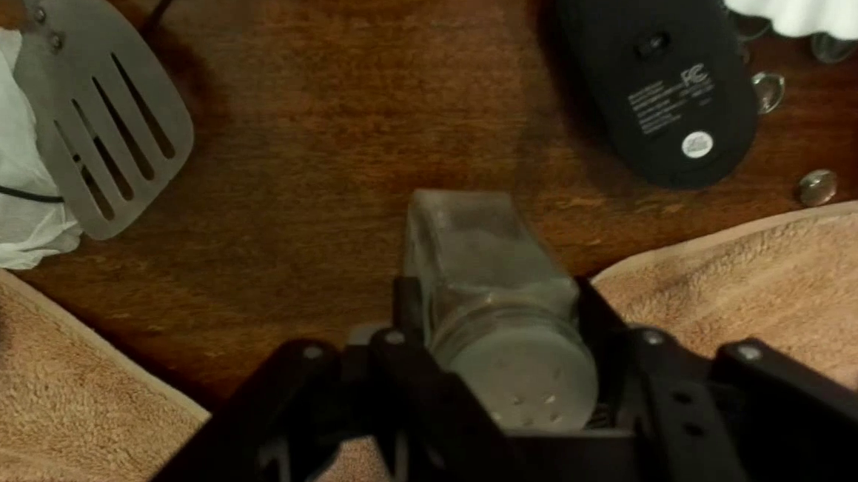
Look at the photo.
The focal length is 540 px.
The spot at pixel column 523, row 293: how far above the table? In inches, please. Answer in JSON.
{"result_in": 4.8}
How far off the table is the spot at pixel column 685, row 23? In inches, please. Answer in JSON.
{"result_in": 1.3}
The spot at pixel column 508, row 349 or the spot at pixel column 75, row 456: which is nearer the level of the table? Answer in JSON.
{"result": "spot at pixel column 75, row 456"}
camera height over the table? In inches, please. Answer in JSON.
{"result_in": 9.7}
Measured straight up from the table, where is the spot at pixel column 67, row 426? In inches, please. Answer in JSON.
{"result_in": 1.2}
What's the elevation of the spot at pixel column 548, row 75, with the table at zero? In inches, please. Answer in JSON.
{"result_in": 0.0}
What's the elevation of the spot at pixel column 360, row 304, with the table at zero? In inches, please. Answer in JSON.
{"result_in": 0.0}
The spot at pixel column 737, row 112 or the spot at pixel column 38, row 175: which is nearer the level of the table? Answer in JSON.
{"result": "spot at pixel column 38, row 175"}
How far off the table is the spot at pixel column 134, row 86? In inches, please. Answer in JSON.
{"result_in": 0.8}
